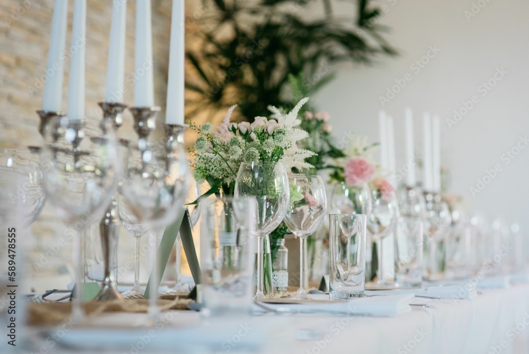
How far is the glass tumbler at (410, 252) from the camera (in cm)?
177.8
